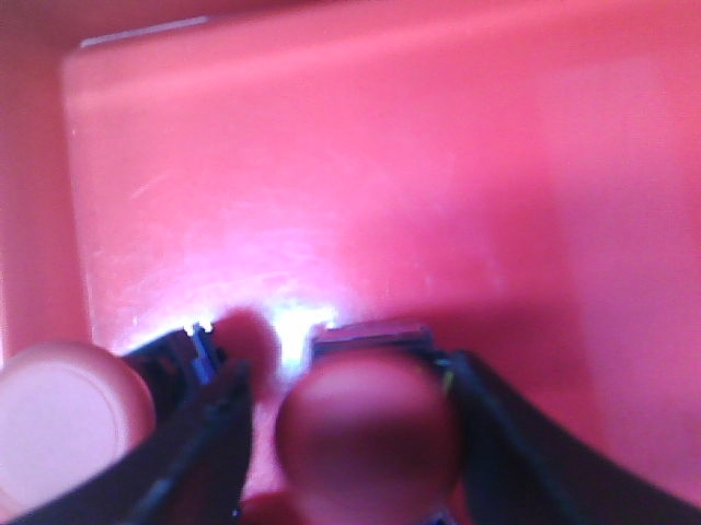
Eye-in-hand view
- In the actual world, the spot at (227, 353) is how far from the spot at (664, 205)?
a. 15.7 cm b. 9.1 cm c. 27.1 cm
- a
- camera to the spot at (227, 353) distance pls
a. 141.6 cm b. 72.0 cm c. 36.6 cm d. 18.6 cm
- d
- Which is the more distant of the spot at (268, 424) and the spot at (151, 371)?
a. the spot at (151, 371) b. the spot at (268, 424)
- b
